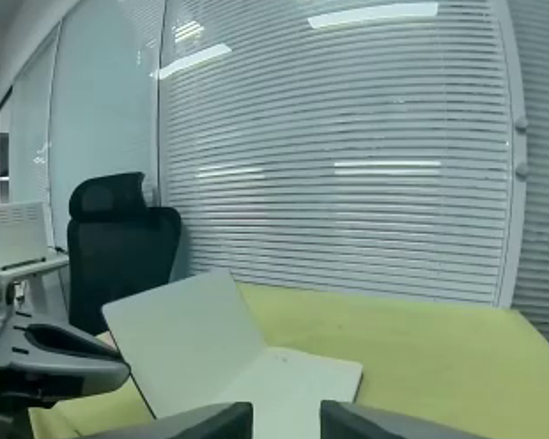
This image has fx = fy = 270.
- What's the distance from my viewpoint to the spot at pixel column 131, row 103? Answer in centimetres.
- The estimated depth of the spot at pixel column 131, row 103 from the camera is 102.6 cm.
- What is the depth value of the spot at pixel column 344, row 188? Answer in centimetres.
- The range from the camera to the spot at pixel column 344, row 188 is 67.2 cm.
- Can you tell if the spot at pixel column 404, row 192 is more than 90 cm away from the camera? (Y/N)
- N.
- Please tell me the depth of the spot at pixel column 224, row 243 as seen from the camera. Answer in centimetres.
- The picture puts the spot at pixel column 224, row 243 at a depth of 84.7 cm.
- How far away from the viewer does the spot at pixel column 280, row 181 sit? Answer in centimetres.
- The distance between the lens and the spot at pixel column 280, row 181 is 75.1 cm.
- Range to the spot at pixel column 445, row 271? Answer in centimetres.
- The camera sees the spot at pixel column 445, row 271 at a depth of 56.2 cm.
